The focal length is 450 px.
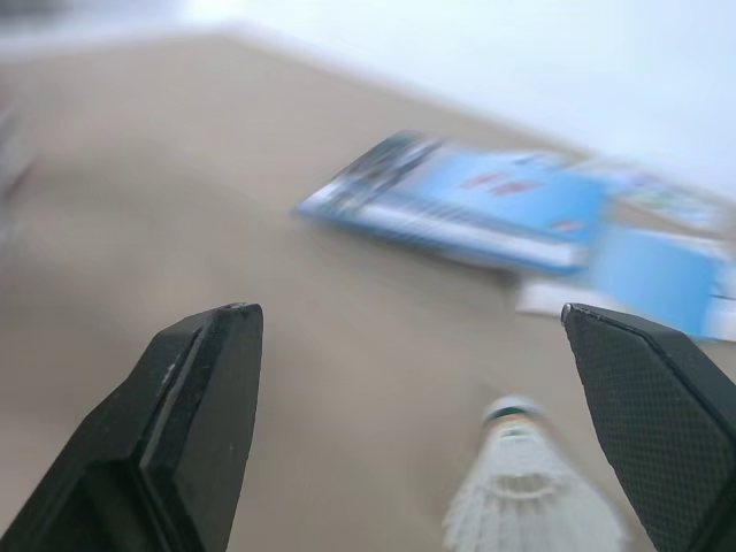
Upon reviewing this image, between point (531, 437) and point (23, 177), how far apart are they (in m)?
0.410

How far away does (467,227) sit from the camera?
0.986 feet

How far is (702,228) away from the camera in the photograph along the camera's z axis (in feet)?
1.251

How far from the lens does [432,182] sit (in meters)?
0.353

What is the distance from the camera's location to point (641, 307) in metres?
0.263

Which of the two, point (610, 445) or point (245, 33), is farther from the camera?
point (245, 33)

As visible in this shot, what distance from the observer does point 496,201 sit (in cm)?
32.2

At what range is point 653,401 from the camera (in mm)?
71

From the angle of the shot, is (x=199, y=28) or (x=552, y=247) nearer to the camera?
(x=552, y=247)

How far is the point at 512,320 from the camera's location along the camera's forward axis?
0.278m

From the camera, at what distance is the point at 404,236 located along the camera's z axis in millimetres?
301

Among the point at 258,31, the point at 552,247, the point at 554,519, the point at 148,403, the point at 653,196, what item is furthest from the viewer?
the point at 258,31

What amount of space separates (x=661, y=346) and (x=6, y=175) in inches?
17.02

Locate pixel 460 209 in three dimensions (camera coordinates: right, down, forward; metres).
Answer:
(0.063, -0.048, 0.318)

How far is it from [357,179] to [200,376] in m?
0.314

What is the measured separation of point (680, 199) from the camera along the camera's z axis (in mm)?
420

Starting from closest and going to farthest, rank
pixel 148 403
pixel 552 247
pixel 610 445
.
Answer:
1. pixel 148 403
2. pixel 610 445
3. pixel 552 247

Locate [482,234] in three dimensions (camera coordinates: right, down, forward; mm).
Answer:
(72, -28, 293)

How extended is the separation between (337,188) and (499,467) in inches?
9.25

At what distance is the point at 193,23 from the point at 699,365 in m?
0.932

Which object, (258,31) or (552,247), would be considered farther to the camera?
(258,31)

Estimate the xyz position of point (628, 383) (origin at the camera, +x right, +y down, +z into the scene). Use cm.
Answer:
(4.5, 1.8, 7.8)
